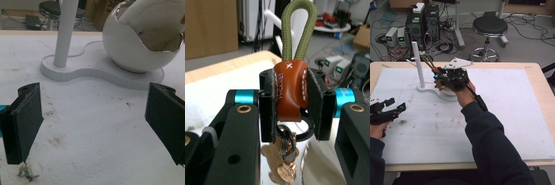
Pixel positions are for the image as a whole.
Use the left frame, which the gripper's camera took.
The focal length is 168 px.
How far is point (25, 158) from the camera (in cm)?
7.9
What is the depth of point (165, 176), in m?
0.17
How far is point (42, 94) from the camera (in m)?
0.23
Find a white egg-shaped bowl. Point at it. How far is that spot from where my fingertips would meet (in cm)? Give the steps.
Where the fingertips would meet: at (93, 103), depth ~ 11.4 cm
White egg-shaped bowl: at (141, 42), depth ~ 24.7 cm
Forward = object depth - fingertip depth = 24.7 - 11.4 = 13.3 cm
Right of the fingertips ~ 8.2 cm
Down from the fingertips ~ -8.1 cm
Distance = sqrt(forward**2 + right**2 + down**2) = sqrt(13.3**2 + 8.2**2 + (-8.1)**2) = 17.6 cm
